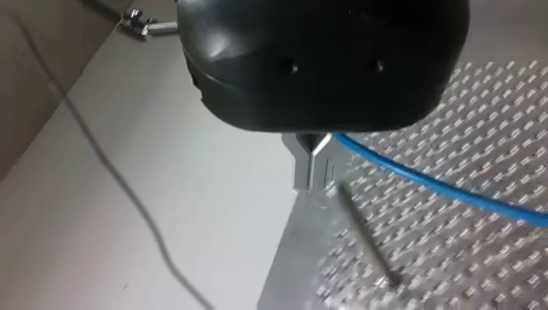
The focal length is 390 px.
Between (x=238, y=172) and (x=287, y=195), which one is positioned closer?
(x=287, y=195)

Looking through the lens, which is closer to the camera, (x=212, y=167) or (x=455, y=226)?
(x=455, y=226)

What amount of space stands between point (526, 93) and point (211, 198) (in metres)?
0.350

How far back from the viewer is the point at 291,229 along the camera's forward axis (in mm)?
398

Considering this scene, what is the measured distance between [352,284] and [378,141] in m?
0.155

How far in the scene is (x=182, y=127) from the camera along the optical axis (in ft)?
1.890

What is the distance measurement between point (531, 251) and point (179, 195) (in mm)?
377

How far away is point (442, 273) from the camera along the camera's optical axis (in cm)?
31.8

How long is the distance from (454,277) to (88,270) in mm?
419

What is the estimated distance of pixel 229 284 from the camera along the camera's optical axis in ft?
1.297

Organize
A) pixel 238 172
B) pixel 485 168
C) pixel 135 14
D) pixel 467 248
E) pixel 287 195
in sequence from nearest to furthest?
pixel 467 248 < pixel 485 168 < pixel 287 195 < pixel 238 172 < pixel 135 14

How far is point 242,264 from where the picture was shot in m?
0.403

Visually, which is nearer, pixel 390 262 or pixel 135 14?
pixel 390 262

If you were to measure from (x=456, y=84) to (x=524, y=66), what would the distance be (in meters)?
0.064

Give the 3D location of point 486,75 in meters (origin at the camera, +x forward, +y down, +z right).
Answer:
(0.409, -0.095, 0.216)

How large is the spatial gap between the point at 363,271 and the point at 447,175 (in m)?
0.119

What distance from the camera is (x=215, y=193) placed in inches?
18.65

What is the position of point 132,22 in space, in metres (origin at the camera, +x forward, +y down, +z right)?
(0.833, -0.306, -0.308)

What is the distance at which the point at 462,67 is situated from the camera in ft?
1.401

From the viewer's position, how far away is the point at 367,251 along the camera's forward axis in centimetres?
35.3

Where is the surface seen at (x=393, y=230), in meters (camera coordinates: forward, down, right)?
(0.355, 0.057, 0.104)

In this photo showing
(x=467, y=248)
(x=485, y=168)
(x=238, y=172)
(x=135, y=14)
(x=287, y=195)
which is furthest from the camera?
(x=135, y=14)

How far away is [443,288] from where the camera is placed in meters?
0.311
